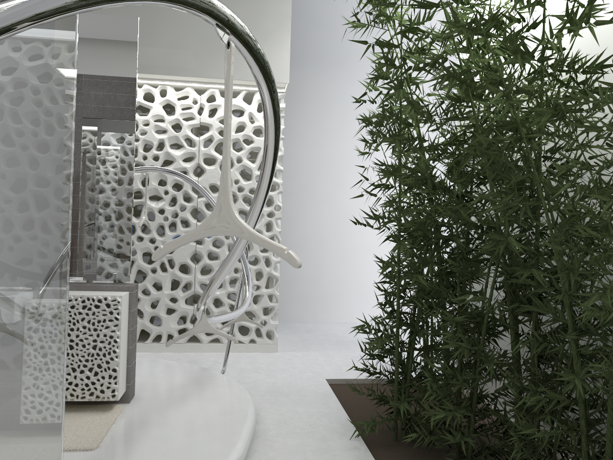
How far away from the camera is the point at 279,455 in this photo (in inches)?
133

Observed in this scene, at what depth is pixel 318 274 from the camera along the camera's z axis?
871 cm

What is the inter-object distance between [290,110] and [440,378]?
6203 mm

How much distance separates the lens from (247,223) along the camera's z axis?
243cm

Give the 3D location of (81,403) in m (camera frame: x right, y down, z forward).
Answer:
(-1.61, 1.24, 3.78)

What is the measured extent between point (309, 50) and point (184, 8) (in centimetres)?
795

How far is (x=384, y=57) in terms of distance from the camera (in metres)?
3.16

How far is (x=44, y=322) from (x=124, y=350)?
69.7 inches

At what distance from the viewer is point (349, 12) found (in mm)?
8813

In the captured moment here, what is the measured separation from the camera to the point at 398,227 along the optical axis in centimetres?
356

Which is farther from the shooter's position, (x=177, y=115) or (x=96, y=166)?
(x=177, y=115)

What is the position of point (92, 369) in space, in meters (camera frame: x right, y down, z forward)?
(-1.53, 1.00, 3.80)

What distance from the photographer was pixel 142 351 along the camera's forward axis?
614cm

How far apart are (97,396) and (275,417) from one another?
130cm

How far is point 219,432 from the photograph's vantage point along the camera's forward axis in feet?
10.9

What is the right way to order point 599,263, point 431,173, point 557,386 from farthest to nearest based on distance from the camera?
point 431,173
point 557,386
point 599,263

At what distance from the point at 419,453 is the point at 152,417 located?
182 centimetres

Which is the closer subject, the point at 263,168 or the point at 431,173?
the point at 263,168

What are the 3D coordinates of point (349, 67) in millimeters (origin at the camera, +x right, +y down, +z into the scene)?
(710, -2686, 8806)

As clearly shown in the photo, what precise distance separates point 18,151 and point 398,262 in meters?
2.53

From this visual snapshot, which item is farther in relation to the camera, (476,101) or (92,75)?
(92,75)

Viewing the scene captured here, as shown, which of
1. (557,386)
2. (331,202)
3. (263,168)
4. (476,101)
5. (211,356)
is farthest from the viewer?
(331,202)

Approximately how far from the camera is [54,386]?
2198mm
